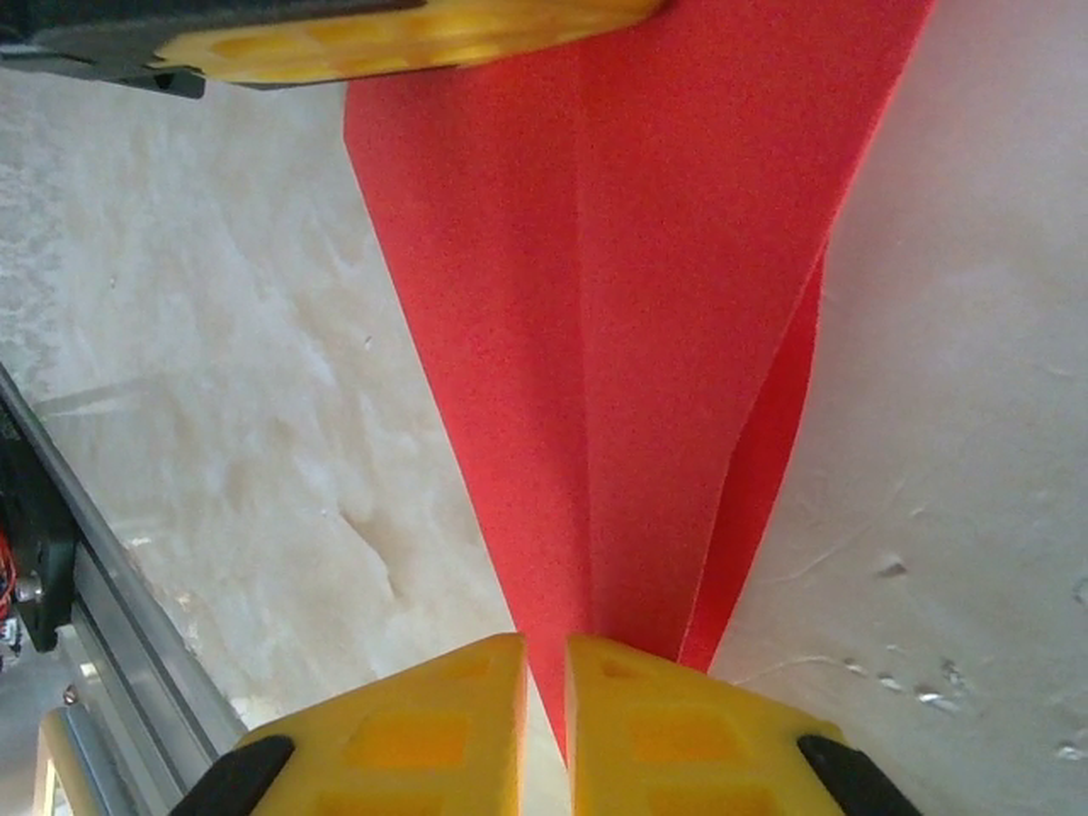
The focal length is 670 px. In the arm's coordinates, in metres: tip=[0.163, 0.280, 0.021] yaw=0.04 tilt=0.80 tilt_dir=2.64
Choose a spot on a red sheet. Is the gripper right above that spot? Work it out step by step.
Red sheet: at (602, 211)
Spot straight below the gripper: (595, 644)
Gap right in the image ≈ 0.004 m
Gap up in the image ≈ 0.064 m
Image right, in the arm's axes = (cos(yaw), sin(yaw)) = (cos(0.04), sin(0.04)) = (0.999, 0.040)
Image up, in the arm's axes = (-sin(yaw), cos(yaw)) = (-0.040, 0.999)
Move = gap right * image right + gap up * image up = 0.004 * (0.999, 0.040) + 0.064 * (-0.040, 0.999) = (0.001, 0.064) m
Target = tip + move = (0.163, 0.280) + (0.001, 0.064) = (0.164, 0.344) m
Length of the move = sqrt(0.001^2 + 0.064^2) = 0.064 m
Lined up (within 0.02 m)? 0.064 >= 0.02, so no
